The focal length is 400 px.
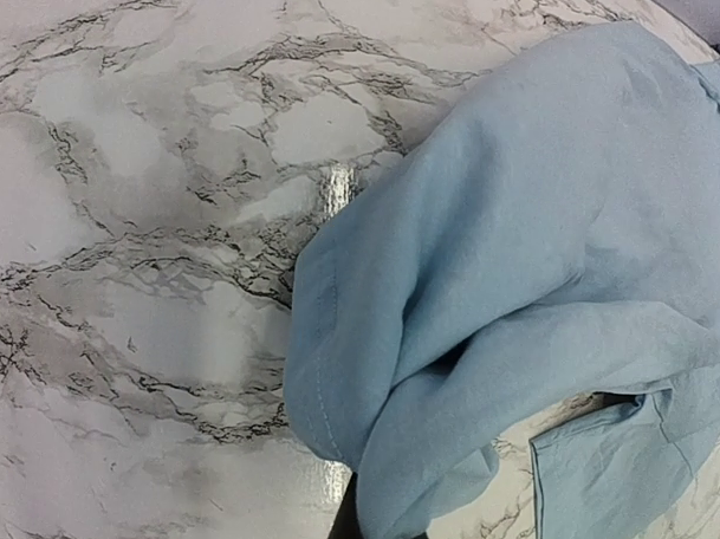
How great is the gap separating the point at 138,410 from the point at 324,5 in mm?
242

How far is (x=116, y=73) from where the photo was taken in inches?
6.68

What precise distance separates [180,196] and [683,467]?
46.0cm

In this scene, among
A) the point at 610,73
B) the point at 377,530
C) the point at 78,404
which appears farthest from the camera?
the point at 610,73

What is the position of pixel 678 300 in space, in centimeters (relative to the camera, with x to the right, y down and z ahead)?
(25.6, 2.4, 25.0)

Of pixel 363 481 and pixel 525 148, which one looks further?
pixel 525 148

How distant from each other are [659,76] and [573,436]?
0.307 meters

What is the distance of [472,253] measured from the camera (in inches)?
5.97

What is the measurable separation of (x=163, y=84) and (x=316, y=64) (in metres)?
0.082

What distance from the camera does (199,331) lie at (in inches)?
6.97

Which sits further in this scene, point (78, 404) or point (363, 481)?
point (78, 404)

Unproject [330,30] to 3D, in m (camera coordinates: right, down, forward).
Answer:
(-0.018, -0.136, 0.199)

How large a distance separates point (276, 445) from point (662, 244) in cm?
30.5

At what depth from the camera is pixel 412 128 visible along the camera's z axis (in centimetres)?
20.8

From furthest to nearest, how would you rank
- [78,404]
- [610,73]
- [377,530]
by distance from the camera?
[610,73], [78,404], [377,530]

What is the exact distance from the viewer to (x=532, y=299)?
166mm

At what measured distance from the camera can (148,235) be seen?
0.173m

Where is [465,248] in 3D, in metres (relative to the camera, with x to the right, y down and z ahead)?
(0.041, -0.008, 0.152)

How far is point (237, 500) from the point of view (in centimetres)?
17.5

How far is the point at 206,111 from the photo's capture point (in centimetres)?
18.2

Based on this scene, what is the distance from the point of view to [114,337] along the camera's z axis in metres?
0.166

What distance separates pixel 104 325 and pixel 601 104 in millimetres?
333

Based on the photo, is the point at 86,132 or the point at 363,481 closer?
the point at 363,481
